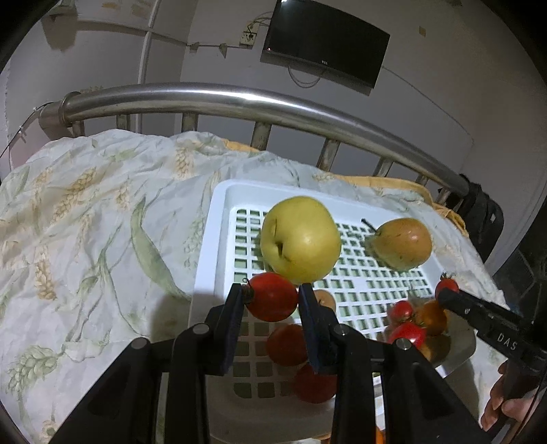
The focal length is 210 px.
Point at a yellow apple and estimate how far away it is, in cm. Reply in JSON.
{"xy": [301, 244], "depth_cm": 14.6}
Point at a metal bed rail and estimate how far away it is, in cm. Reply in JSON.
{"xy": [268, 108], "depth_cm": 31.0}
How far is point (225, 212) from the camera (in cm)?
22.0
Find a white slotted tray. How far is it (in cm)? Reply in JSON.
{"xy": [253, 404], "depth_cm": 10.3}
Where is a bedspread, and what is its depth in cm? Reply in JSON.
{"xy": [103, 216], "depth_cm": 17.9}
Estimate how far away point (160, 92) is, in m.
0.264
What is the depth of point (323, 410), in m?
0.105
